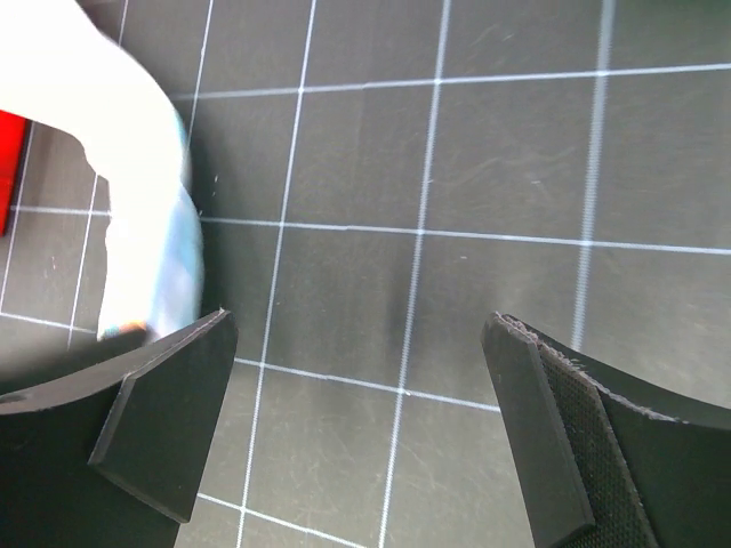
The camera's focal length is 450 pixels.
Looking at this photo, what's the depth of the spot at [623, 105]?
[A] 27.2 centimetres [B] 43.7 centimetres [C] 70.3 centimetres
[A] 27.2 centimetres
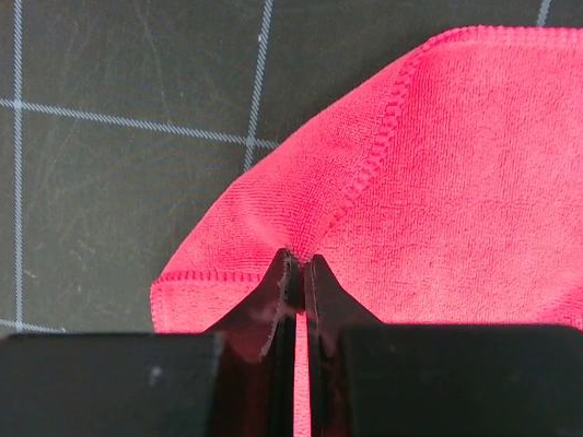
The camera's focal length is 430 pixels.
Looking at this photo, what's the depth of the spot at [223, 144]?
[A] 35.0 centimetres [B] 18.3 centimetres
[B] 18.3 centimetres
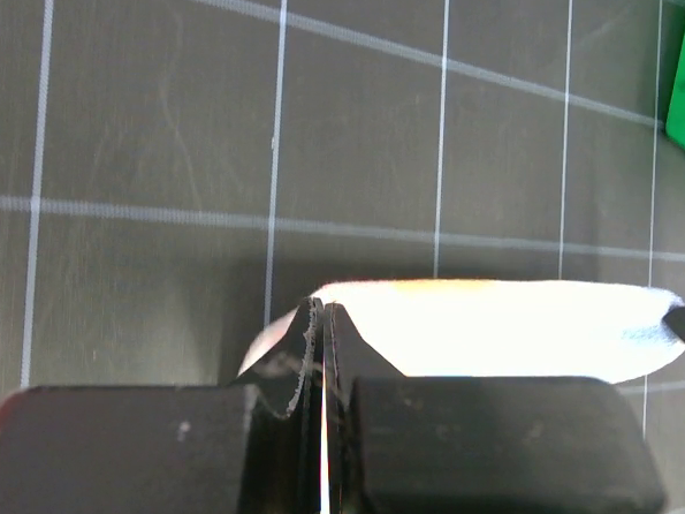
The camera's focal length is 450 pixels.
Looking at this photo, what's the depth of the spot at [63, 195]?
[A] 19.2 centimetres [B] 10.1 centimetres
[A] 19.2 centimetres
